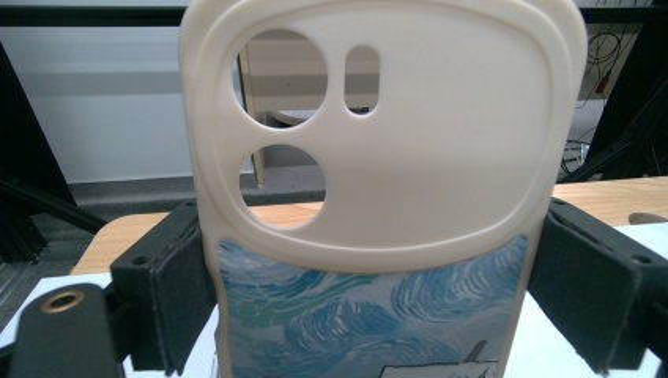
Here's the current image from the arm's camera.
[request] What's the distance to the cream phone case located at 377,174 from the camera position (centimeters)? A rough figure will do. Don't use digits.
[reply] seven centimetres
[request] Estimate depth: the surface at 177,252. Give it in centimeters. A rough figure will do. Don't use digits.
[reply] seven centimetres
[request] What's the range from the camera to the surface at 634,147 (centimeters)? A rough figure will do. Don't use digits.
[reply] one hundred seventeen centimetres
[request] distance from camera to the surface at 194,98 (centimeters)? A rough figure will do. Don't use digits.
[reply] six centimetres
